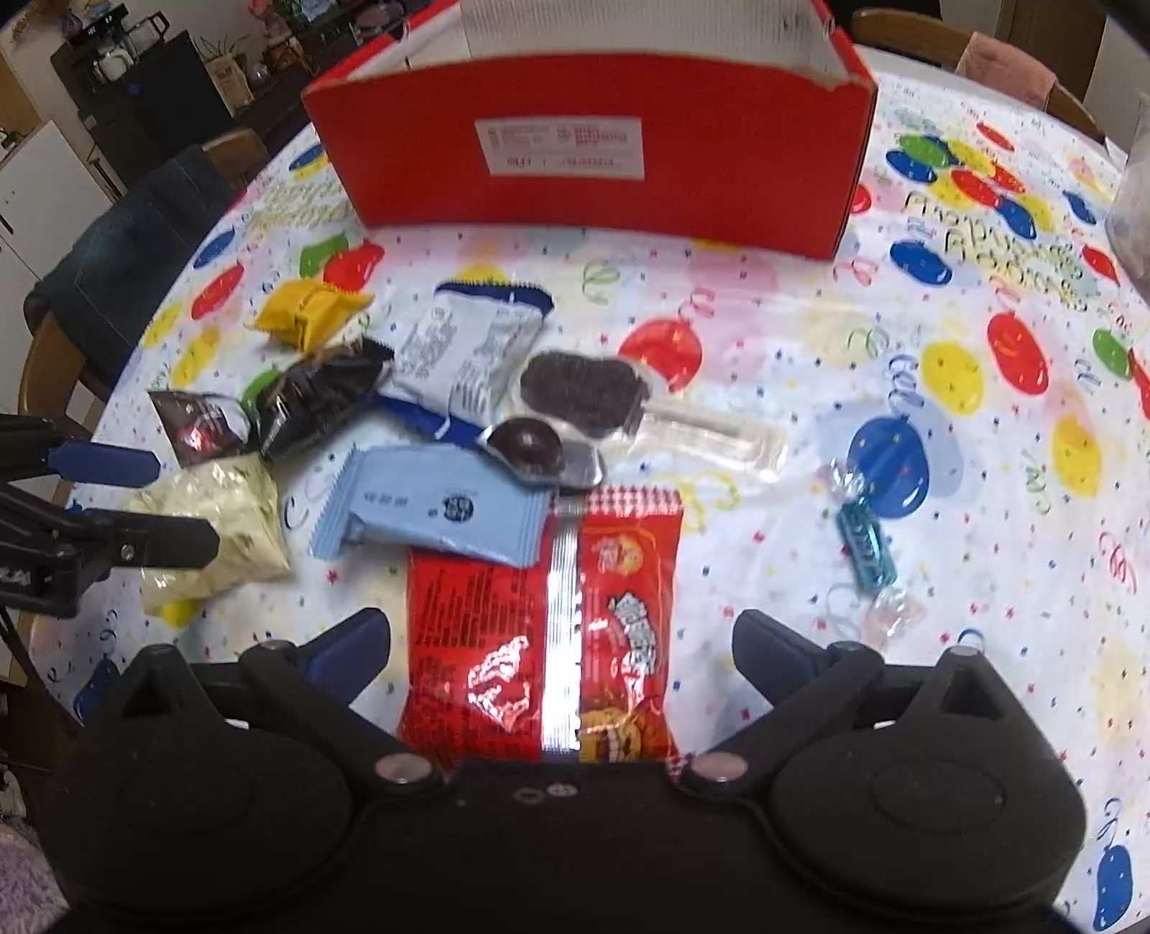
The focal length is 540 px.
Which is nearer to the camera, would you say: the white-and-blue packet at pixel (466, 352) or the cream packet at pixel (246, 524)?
It's the cream packet.
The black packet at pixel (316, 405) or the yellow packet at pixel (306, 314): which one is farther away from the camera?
Probably the yellow packet.
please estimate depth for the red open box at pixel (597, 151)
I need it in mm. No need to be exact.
I'd estimate 215 mm.
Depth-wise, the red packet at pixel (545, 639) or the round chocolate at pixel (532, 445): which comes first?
The red packet is the nearer one.
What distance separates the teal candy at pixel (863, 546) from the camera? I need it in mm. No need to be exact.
172 mm or so.
